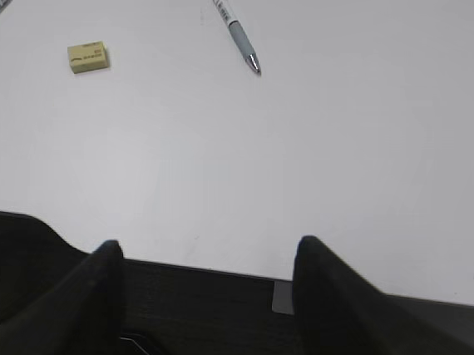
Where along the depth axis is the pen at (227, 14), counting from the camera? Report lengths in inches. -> Estimated at 15.1 in.
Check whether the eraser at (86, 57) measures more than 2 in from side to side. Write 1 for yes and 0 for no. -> 0
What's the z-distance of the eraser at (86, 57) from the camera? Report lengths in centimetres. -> 36.2 cm.
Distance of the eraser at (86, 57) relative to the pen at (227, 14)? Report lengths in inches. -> ~5.3 in
